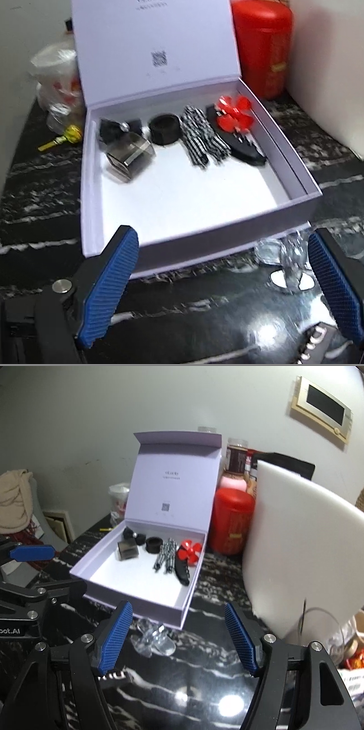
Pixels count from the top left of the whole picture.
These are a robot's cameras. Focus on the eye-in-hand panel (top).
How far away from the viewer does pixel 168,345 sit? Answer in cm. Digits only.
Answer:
21.8
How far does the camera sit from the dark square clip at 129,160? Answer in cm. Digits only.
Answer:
32.4
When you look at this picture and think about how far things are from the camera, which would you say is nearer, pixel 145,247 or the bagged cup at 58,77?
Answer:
pixel 145,247
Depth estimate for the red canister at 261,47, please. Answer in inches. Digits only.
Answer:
13.7
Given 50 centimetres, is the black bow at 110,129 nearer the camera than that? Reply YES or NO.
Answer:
YES.
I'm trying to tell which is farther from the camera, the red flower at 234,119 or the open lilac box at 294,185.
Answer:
red flower
